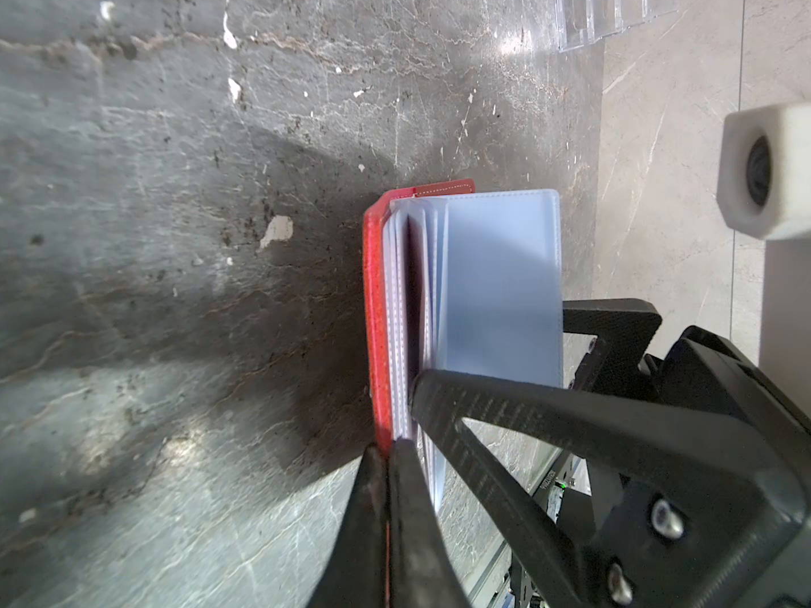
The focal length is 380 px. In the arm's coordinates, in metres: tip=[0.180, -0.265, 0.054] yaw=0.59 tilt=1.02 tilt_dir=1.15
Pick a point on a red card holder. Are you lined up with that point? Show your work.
Red card holder: at (377, 211)
Where the gripper would land, going straight down: (272, 428)
Error right in the picture ~ -0.002 m
Error up in the picture ~ 0.060 m
Picture right, in the arm's axes = (cos(yaw), sin(yaw)) = (cos(0.59), sin(0.59)) = (0.831, 0.556)
Picture up, in the arm's axes = (-sin(yaw), cos(yaw)) = (-0.556, 0.831)
Move = error right * picture right + error up * picture up = -0.002 * (0.831, 0.556) + 0.060 * (-0.556, 0.831) = (-0.035, 0.049) m
Target = tip + move = (0.180, -0.265) + (-0.035, 0.049) = (0.145, -0.216) m
Distance to move = sqrt((-0.035)**2 + 0.049**2) = 0.060 m
Lined up (within 0.02 m)? 0.060 >= 0.02, so no
